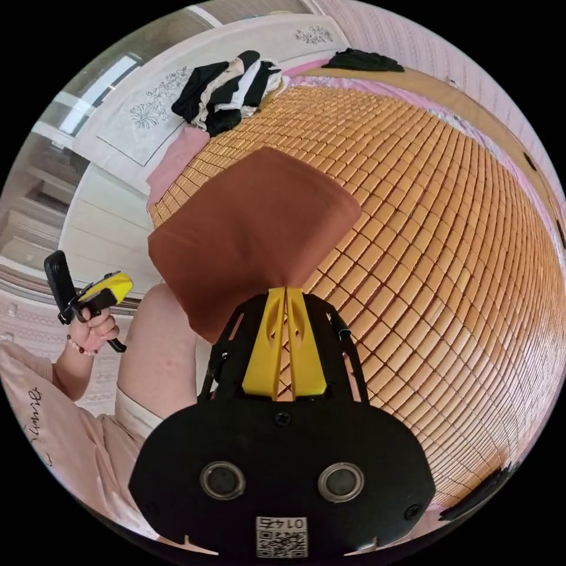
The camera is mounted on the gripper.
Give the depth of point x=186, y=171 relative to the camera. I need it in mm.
477
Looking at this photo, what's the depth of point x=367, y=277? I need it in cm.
22.4
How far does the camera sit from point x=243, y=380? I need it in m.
0.062
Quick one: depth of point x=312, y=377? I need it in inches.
2.5
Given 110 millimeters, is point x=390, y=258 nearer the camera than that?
Nope.
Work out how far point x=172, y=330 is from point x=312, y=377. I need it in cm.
39.1
